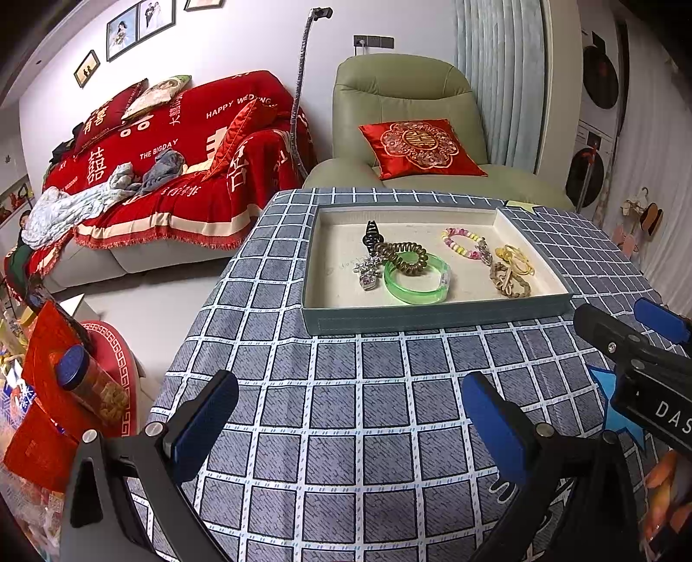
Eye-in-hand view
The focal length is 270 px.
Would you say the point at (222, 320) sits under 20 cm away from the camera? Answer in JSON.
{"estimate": false}
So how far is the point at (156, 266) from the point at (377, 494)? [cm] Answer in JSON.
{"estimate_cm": 134.0}
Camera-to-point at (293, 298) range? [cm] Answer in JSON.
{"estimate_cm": 28.2}
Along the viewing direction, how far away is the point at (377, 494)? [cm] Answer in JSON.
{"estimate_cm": 14.0}
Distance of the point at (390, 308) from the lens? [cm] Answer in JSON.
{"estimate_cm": 22.0}
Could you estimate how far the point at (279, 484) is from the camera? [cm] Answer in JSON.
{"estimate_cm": 14.7}
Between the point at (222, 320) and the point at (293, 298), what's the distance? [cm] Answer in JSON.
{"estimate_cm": 8.1}
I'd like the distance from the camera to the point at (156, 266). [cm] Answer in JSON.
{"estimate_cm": 104.4}
